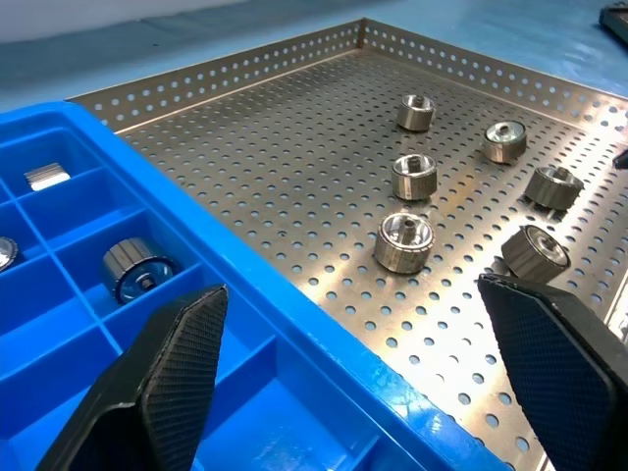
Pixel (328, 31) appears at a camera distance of 19 inches.
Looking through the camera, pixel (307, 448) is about 7 inches away.
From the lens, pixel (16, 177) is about 10 inches away.
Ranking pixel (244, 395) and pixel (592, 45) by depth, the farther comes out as pixel (592, 45).
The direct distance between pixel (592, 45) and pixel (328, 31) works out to 18 inches.
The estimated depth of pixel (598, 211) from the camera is 12 inches.
